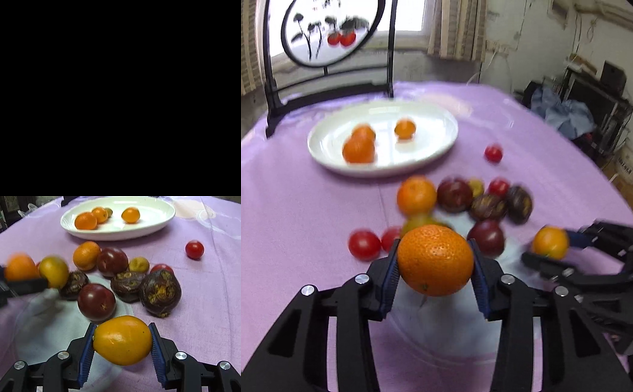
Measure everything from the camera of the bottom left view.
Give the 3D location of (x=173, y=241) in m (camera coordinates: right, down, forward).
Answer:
(0.094, -0.092, 0.248)

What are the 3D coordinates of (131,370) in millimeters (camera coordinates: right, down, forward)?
(10, 69, 125)

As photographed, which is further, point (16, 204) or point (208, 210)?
point (16, 204)

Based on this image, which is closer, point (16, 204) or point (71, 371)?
point (71, 371)

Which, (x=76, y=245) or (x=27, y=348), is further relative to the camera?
(x=76, y=245)

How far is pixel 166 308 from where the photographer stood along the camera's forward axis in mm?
143

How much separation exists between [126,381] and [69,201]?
0.637 m

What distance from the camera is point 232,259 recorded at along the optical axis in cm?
20.2

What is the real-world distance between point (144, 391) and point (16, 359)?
0.460ft

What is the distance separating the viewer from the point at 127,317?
0.104 meters

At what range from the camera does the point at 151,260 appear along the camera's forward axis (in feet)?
0.726

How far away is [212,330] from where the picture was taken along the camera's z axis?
0.137m

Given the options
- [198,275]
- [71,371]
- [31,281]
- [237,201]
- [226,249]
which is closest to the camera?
[71,371]

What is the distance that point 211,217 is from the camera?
299 mm

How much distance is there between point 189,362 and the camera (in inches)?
2.72

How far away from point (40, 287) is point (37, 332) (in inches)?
2.51

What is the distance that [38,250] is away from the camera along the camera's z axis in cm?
27.7

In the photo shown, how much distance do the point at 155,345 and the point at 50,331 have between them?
122mm

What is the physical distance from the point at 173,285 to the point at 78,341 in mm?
100

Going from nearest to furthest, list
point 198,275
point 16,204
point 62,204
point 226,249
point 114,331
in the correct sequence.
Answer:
point 114,331 < point 198,275 < point 226,249 < point 62,204 < point 16,204

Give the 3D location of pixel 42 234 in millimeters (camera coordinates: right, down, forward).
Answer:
(-198, -149, 328)

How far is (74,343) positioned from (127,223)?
0.916 feet

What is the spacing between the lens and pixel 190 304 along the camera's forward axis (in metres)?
0.164
